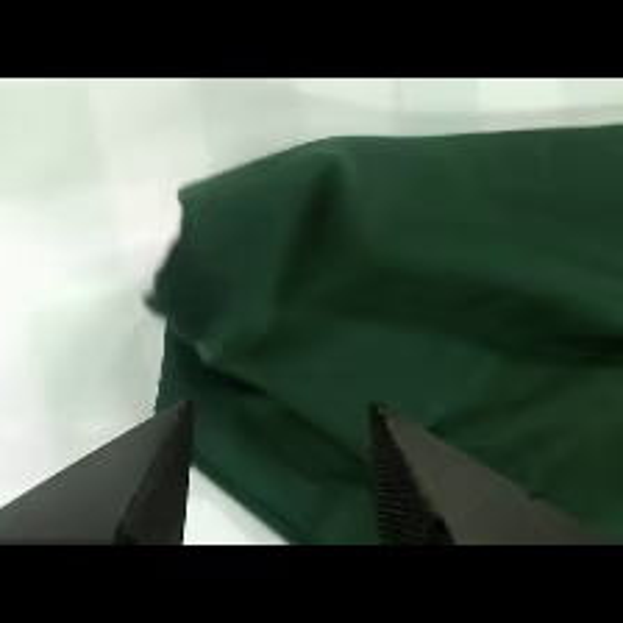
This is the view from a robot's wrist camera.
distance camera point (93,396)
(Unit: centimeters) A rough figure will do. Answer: 25 centimeters.
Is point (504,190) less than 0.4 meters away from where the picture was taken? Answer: Yep.
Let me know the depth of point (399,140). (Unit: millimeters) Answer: 274 millimeters.
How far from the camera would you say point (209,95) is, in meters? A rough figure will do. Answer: 0.25 meters.
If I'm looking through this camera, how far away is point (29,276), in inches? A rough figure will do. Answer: 10 inches.
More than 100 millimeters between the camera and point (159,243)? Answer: Yep.
